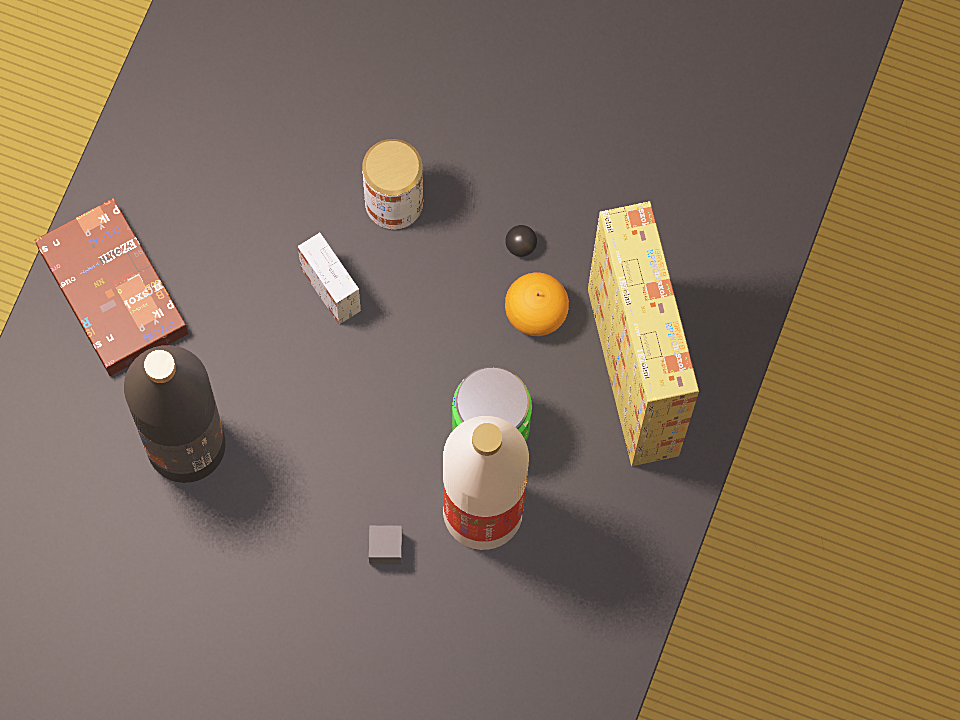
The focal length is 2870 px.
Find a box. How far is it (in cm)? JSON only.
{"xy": [111, 286], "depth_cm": 319.4}
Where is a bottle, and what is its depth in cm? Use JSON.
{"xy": [175, 413], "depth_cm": 293.4}
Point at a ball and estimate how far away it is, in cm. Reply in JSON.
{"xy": [521, 240], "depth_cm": 321.8}
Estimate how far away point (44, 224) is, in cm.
415.8
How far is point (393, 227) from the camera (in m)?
3.245
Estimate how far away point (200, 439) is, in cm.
303.4
